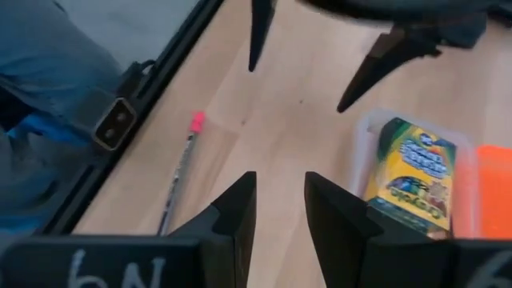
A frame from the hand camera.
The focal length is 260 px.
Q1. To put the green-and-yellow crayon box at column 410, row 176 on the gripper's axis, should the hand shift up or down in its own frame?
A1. Down.

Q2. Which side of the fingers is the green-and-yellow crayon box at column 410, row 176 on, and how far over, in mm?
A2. Right 141 millimetres.

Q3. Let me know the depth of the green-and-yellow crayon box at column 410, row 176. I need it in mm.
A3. Approximately 251 millimetres.

